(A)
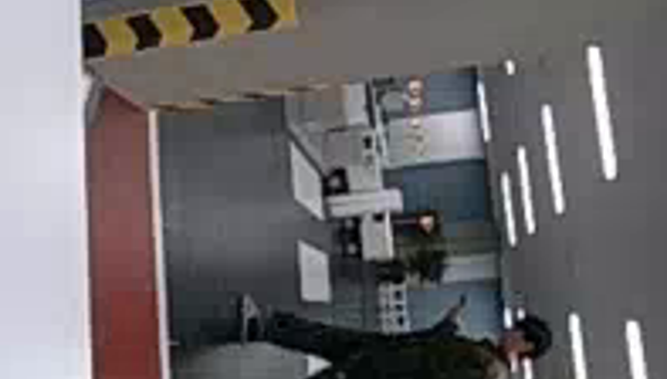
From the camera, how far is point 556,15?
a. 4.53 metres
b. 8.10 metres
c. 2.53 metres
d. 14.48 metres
c
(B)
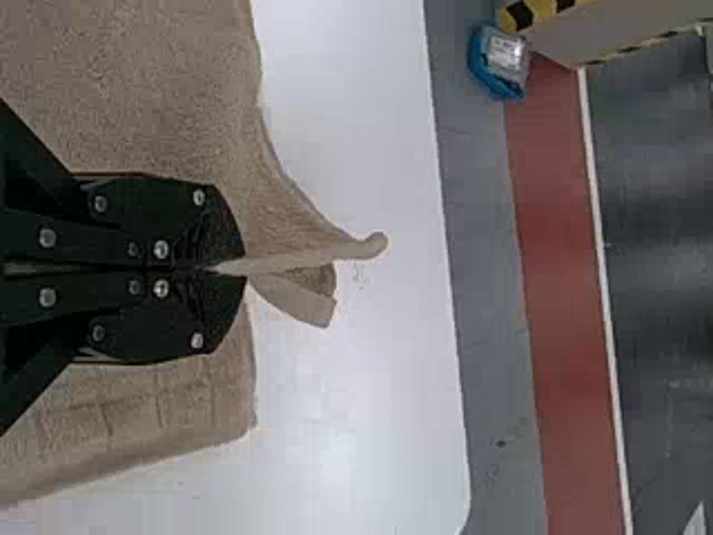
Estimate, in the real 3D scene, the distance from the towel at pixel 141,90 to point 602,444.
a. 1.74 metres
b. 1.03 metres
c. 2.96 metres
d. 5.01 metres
c
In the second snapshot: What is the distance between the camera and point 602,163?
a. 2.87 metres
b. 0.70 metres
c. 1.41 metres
a
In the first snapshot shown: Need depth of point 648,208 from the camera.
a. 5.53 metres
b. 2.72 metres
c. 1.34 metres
a
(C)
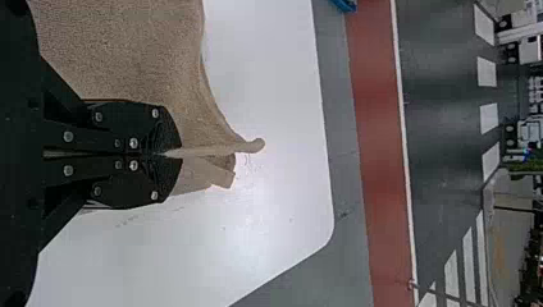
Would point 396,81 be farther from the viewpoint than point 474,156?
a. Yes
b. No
b
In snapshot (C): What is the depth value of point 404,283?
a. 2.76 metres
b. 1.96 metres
a
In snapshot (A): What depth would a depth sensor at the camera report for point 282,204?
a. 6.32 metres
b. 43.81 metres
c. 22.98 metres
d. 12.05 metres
a
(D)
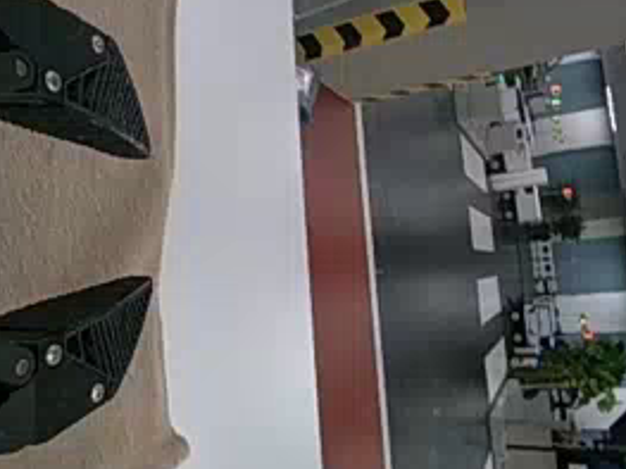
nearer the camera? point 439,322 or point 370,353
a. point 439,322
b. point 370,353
b
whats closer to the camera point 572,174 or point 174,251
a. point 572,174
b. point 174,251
b
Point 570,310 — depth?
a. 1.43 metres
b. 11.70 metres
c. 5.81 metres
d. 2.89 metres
b
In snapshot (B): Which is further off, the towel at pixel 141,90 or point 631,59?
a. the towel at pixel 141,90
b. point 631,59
b
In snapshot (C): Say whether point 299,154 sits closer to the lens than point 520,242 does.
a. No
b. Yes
b
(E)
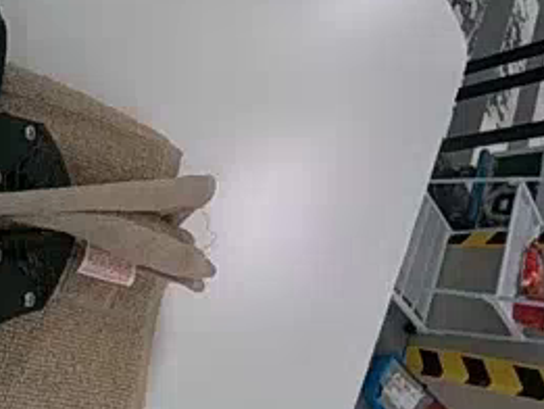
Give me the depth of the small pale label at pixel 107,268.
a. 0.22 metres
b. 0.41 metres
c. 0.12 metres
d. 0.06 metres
a
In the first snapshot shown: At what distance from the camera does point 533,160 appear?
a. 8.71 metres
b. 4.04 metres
a
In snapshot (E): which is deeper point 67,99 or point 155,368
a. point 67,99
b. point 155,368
b
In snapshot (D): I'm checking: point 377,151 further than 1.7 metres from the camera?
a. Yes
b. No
a
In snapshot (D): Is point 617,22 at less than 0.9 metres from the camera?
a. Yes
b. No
b
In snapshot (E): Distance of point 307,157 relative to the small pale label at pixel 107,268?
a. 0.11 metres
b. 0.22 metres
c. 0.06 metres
b
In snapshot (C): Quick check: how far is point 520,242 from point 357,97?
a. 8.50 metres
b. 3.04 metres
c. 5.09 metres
a
